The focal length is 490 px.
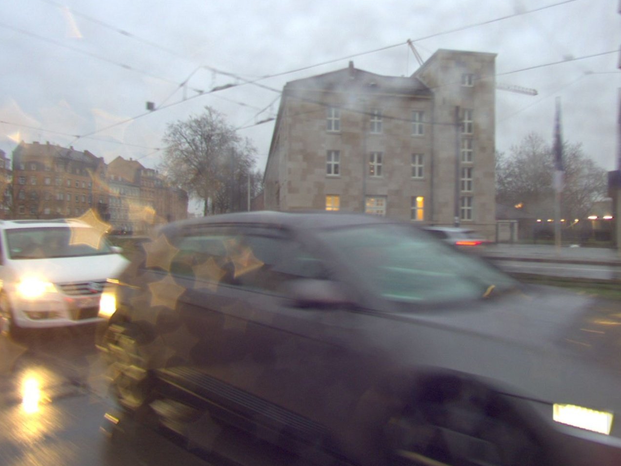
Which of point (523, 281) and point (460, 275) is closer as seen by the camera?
point (523, 281)

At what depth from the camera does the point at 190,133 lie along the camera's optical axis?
69.6 metres

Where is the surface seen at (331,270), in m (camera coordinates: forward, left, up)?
(4.11, -0.18, -0.31)

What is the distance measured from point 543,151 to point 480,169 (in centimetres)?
3022

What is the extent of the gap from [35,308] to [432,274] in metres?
5.29

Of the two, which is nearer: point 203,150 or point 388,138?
point 388,138

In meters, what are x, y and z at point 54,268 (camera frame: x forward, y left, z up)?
(7.00, 3.53, -0.47)

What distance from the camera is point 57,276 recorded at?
6797 millimetres

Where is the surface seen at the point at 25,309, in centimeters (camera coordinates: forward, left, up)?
(653, 365, -95)

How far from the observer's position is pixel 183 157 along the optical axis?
63.8 m

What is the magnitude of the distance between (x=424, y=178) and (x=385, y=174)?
3.40 m

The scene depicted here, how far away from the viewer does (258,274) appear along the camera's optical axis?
440 centimetres

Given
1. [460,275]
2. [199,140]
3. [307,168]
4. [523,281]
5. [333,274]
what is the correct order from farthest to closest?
[199,140]
[307,168]
[333,274]
[460,275]
[523,281]

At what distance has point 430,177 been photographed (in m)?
40.2

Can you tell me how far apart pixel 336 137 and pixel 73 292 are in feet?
111

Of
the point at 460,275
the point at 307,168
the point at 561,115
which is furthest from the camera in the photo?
the point at 307,168

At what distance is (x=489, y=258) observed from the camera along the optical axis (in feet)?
10.6

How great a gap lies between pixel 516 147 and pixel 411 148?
106ft

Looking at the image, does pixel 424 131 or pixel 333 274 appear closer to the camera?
pixel 333 274

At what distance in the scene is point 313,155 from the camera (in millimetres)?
39043

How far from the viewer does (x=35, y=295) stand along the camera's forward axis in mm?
6619

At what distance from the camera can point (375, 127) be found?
39.9m

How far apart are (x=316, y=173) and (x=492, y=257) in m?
36.1
